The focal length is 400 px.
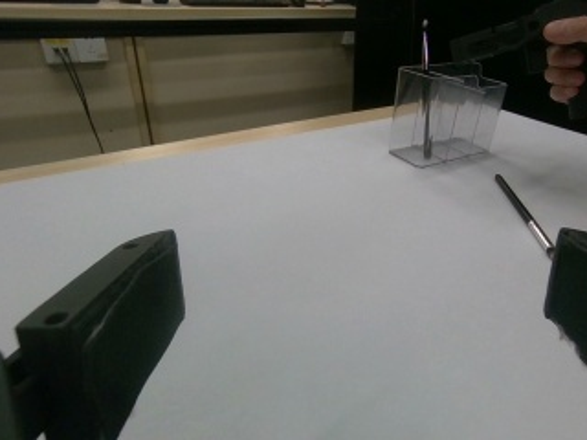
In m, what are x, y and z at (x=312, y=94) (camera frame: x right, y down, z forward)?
(0.090, -0.572, 1.811)

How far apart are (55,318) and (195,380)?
16.5cm

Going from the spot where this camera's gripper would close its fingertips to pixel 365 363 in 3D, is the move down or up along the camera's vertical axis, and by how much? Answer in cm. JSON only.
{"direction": "down", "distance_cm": 7.2}

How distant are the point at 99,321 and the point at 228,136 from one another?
0.536 m

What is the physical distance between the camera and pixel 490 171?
0.443 metres

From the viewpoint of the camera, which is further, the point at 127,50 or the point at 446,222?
the point at 127,50

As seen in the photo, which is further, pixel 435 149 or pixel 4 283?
pixel 435 149

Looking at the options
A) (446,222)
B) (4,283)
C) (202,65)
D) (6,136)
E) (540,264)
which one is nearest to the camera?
(4,283)

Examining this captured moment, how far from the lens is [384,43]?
134.1 centimetres

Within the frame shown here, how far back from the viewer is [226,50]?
1.530 m

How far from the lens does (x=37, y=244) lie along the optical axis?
12.27 inches

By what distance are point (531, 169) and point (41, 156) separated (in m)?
1.435

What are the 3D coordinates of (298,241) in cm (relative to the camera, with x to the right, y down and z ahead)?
(0.4, 1.7, 32.0)

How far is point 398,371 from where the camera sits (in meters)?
0.214

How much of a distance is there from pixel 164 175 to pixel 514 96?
0.913m

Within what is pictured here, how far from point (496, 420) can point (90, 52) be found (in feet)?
4.814

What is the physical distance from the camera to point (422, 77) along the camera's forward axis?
406mm

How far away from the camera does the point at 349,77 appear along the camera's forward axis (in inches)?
73.76

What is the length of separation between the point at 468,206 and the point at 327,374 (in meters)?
0.240

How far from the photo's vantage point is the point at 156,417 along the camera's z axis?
0.635 ft

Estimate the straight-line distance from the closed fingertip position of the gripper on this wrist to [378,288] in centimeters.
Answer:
16.9

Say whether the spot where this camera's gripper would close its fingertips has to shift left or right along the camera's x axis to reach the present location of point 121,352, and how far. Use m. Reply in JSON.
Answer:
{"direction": "left", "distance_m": 0.047}

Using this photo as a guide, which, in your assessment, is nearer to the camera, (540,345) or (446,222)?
(540,345)

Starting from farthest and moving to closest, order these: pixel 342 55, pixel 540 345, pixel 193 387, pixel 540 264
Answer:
pixel 342 55
pixel 540 264
pixel 540 345
pixel 193 387

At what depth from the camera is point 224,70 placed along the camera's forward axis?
1.560 metres

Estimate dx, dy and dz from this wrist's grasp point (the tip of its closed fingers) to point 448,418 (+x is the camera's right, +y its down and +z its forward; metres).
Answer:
(0.058, 0.090, 0.077)

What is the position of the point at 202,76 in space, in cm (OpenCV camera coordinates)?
(-34.0, -54.4, 153.0)
